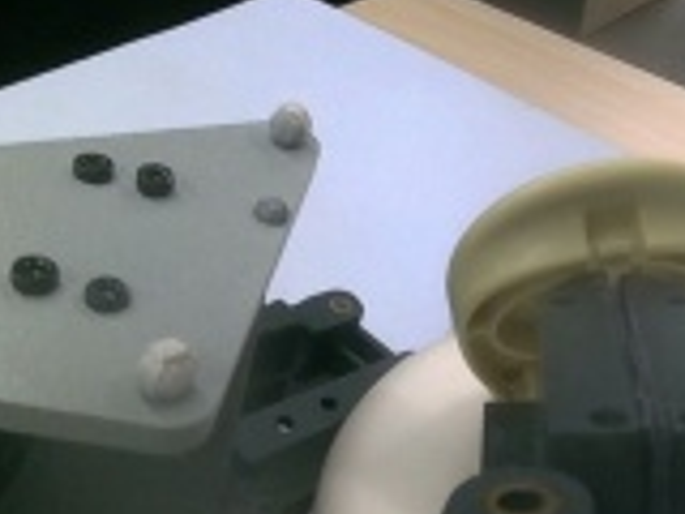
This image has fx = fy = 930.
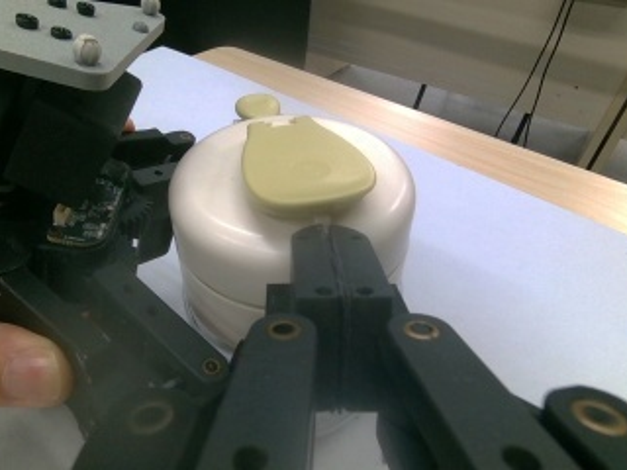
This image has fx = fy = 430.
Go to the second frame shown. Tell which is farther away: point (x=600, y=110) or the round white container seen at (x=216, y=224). point (x=600, y=110)
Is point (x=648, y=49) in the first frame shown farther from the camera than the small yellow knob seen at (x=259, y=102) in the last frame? yes
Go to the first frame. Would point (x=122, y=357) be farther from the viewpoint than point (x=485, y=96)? no
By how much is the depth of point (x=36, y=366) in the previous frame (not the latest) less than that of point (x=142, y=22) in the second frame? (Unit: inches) 0.9 in
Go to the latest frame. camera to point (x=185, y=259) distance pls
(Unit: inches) about 4.4 in
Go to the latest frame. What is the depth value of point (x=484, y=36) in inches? about 50.9 in
